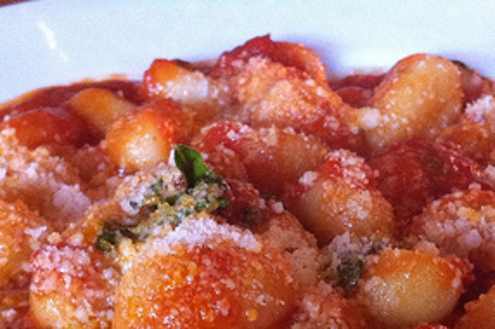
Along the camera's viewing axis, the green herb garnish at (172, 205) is 28.3 cm out.
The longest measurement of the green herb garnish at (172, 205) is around 3.0 cm.
